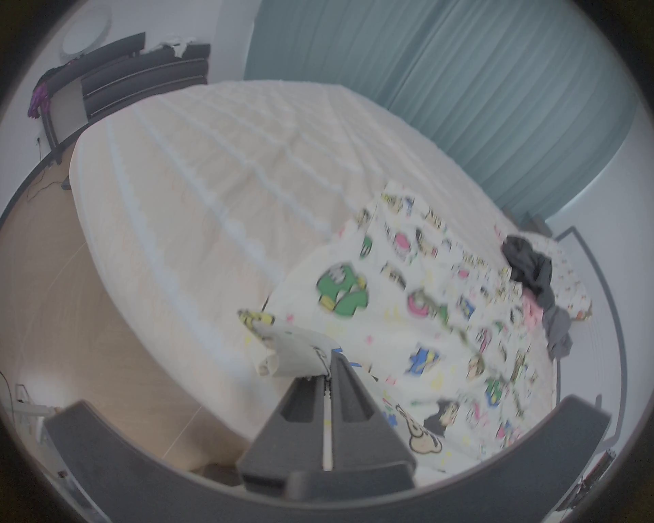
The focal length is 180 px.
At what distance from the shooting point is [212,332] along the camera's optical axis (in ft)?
0.382

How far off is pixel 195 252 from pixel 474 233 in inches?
23.69

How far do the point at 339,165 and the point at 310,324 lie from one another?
0.261 m

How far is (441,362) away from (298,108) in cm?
61.5

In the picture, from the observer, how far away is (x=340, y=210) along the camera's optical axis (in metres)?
0.229

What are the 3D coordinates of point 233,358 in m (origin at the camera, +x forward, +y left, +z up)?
(0.114, 0.069, -0.073)

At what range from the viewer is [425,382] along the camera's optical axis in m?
0.153

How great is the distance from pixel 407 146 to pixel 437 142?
0.947 m

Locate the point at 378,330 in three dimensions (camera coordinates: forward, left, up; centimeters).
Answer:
(16.2, -5.1, -6.8)

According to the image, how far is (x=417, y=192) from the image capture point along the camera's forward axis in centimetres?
35.9

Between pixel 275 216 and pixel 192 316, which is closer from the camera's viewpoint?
pixel 192 316

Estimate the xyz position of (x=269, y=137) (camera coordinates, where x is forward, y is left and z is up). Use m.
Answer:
(0.261, 0.097, 0.217)

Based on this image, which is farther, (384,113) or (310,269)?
(384,113)

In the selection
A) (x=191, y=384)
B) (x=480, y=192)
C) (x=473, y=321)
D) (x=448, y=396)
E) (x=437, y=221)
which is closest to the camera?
(x=191, y=384)

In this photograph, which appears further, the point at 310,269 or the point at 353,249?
the point at 353,249

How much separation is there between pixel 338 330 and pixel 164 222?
20.0 cm

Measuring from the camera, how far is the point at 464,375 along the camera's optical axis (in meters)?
0.159

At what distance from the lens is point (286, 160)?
0.243 metres

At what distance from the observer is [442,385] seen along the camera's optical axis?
0.508 ft

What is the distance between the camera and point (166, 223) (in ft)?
0.446

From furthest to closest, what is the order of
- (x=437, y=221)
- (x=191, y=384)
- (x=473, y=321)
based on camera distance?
(x=437, y=221)
(x=473, y=321)
(x=191, y=384)

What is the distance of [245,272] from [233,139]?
0.763 ft

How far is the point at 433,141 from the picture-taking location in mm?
1087
